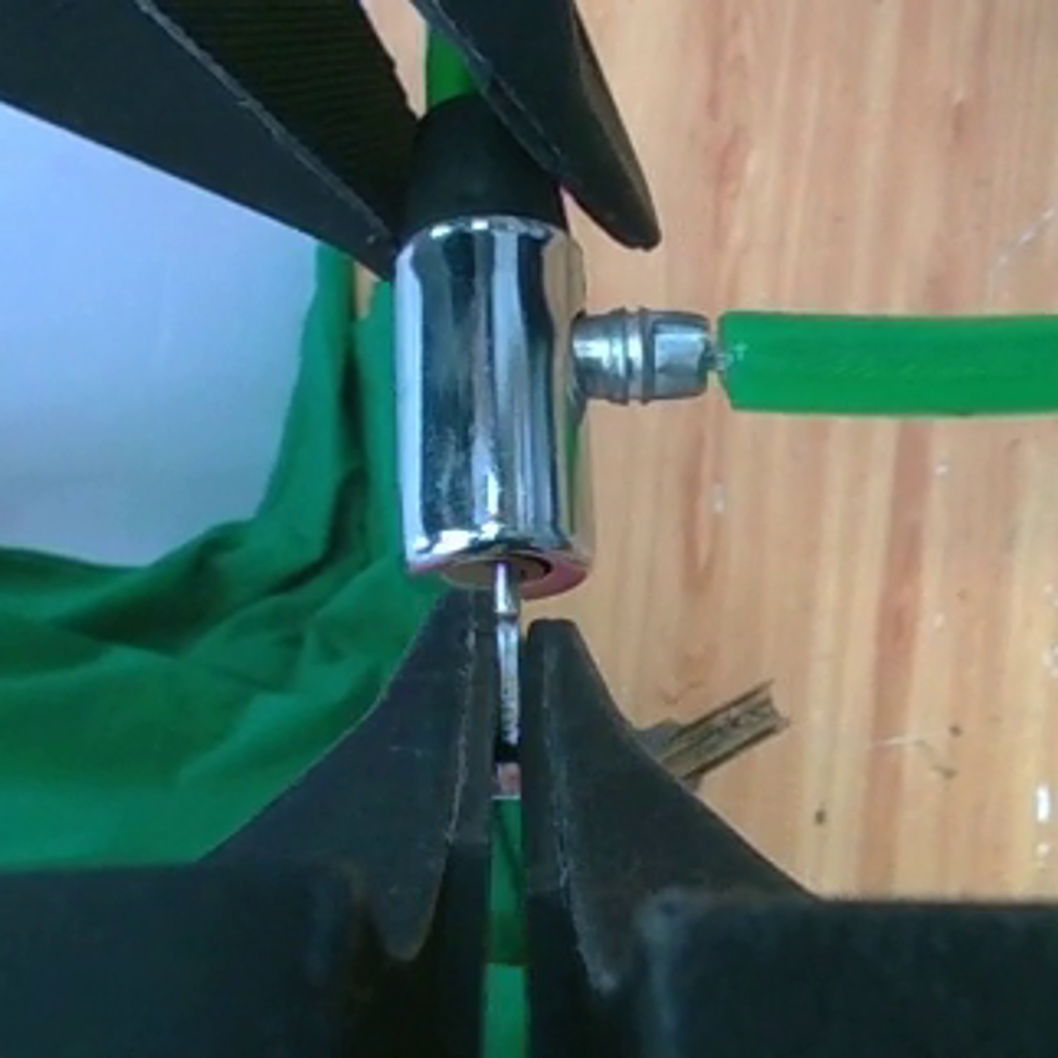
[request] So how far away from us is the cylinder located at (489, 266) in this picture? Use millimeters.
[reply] roughly 158 millimeters
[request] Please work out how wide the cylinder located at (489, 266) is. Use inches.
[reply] roughly 0.8 inches
